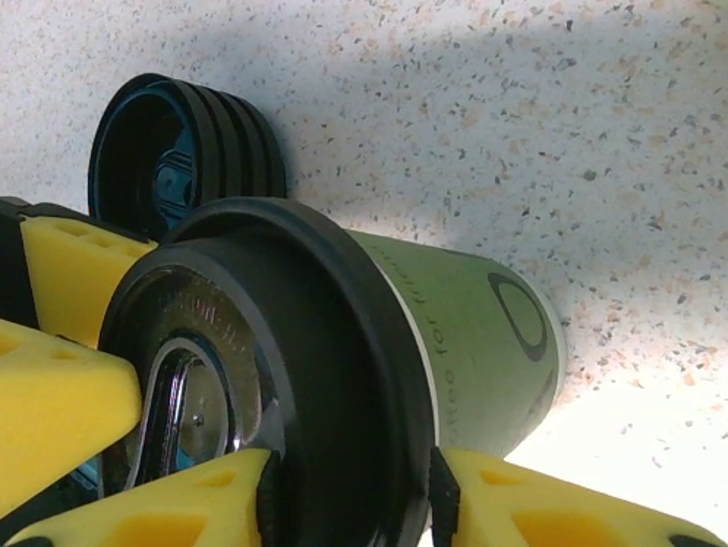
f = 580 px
**Question:** Report the depth value at pixel (x=380, y=508).
**Answer:** 94 mm

**Question:** From where the camera is, is pixel (x=656, y=126) the more distant one compared to pixel (x=142, y=200)? (Y/N)
**Answer:** N

**Question:** Which sits closer to the camera, pixel (x=283, y=154) or pixel (x=201, y=358), in this frame?
**Answer:** Pixel (x=201, y=358)

**Question:** For this image, determine the depth of pixel (x=610, y=329).
**Answer:** 176 mm

**Question:** Depth of pixel (x=511, y=46) from the viewer?
**Answer:** 193 mm

**Question:** Determine the distance from pixel (x=380, y=508) to pixel (x=283, y=154).
**Answer:** 198 mm

